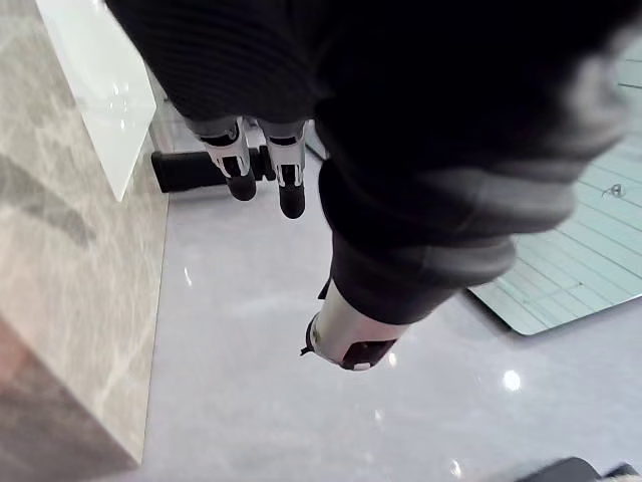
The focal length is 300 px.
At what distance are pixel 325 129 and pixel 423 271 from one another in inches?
1.41

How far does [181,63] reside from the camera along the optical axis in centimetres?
6.7

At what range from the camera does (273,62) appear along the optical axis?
0.207ft

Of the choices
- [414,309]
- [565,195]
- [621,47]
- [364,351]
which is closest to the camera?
[621,47]

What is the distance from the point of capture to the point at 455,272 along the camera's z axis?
6.6cm

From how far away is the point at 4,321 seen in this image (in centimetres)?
8.8

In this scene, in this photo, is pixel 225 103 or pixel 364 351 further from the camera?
pixel 364 351

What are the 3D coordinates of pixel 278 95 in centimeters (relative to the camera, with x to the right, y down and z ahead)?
(-1.2, -3.7, 7.3)

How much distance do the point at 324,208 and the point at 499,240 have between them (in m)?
0.039

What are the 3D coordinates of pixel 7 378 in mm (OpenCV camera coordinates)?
(-106, 42, 99)

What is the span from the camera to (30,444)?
12.4 centimetres

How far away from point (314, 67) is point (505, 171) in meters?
0.039

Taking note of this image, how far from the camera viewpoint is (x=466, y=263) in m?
0.066

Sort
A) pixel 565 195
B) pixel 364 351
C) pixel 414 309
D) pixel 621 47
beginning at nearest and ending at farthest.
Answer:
pixel 621 47, pixel 565 195, pixel 414 309, pixel 364 351

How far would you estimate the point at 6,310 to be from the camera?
89 mm

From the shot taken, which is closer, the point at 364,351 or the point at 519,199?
the point at 519,199

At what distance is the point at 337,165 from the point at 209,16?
3.5 centimetres

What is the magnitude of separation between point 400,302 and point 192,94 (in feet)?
0.245

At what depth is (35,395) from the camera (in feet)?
0.357

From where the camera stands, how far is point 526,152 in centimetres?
4.8

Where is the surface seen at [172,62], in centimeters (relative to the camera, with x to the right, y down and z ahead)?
(-3.5, -4.1, 6.7)

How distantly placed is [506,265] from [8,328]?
0.140m

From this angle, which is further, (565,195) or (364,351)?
(364,351)
